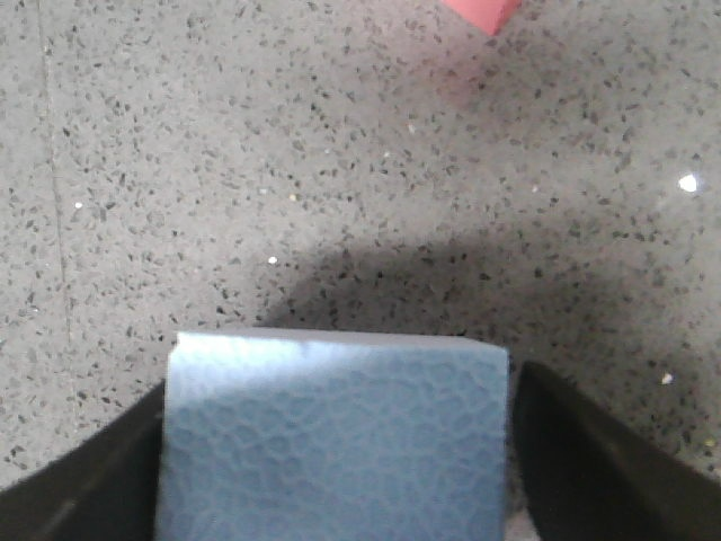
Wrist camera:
The blue block @ (334,434) is at a depth of 9.5 cm.
Between the surface at (593,335) and the surface at (186,504), the nearer to the camera turns out to be the surface at (186,504).
Relative to the camera, the surface at (555,80) sits at a depth of 16.3 cm.
Given the surface at (277,459) and the surface at (432,259), the farther one from the lens is the surface at (432,259).
Measured point to point, the blue block @ (334,434) and the surface at (419,349) are 2.1 cm apart.
The scene depth at the surface at (284,488) is 9.5 cm.
From the lens, the surface at (419,349) is about 9.6 cm away.
